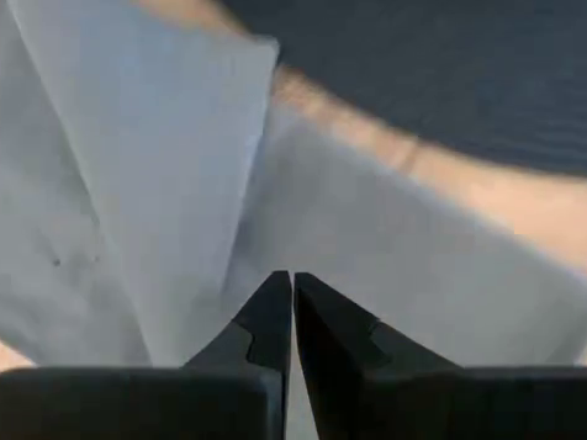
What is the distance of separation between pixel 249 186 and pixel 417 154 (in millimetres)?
59

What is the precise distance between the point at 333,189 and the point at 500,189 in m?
0.06

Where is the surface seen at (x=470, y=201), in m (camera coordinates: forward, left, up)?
(0.142, -0.060, 0.006)

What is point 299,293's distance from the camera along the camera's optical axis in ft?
0.30

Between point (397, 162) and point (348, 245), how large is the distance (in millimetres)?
34

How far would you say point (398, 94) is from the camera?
0.454ft

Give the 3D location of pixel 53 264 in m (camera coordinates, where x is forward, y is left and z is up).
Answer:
(0.138, 0.087, -0.016)

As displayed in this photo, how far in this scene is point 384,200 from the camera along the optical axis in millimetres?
142

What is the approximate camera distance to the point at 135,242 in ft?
0.45

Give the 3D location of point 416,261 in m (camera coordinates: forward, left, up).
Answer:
(0.142, -0.042, -0.015)

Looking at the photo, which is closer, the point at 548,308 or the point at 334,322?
the point at 334,322

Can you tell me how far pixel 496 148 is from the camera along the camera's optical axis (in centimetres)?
14.0

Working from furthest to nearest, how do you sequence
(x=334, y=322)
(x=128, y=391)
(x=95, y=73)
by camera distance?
(x=95, y=73) > (x=334, y=322) > (x=128, y=391)

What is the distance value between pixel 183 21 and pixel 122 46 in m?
0.02

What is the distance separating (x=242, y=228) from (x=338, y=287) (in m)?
0.04

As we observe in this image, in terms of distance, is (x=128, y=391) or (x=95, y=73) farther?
(x=95, y=73)

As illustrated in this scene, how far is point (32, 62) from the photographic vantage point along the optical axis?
0.14 metres

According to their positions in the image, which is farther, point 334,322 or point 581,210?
point 581,210

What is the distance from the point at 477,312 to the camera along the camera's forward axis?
14.3cm

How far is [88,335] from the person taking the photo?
0.14 meters

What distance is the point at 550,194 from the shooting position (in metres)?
0.14

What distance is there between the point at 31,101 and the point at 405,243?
143 millimetres

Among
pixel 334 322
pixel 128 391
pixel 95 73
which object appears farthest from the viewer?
pixel 95 73
